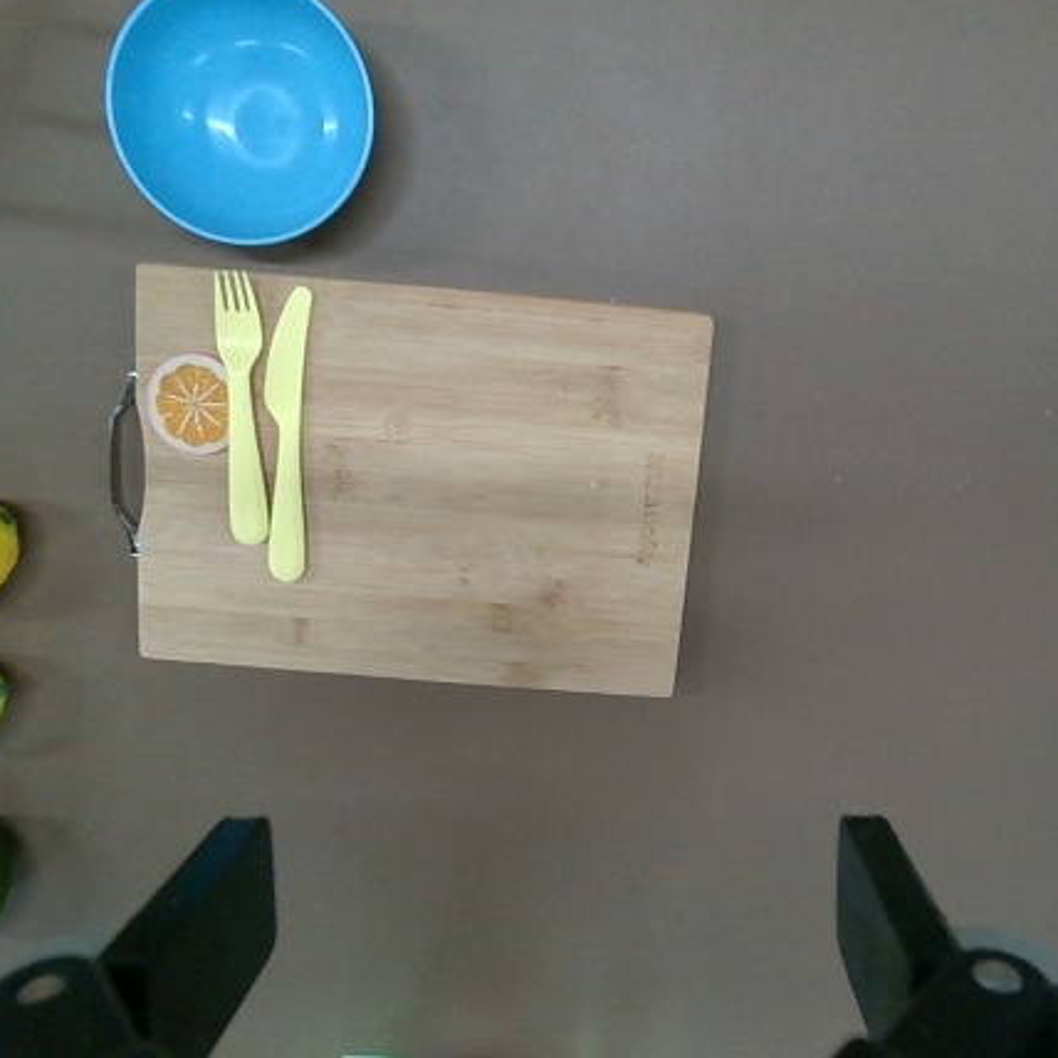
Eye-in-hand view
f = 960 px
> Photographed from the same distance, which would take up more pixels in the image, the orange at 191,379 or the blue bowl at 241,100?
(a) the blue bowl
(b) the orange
a
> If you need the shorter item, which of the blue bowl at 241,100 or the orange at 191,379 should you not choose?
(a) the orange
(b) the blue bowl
b
